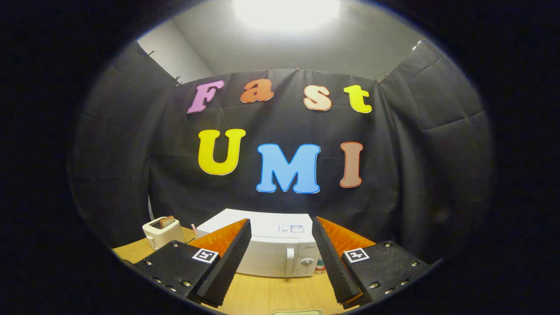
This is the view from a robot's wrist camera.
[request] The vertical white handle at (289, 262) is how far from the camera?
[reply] It's about 33.8cm away.
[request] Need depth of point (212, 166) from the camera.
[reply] About 70.9cm from the camera.
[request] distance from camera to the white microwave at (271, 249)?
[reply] It's roughly 34.6cm from the lens.
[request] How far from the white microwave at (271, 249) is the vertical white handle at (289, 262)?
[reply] I get 8.1cm.
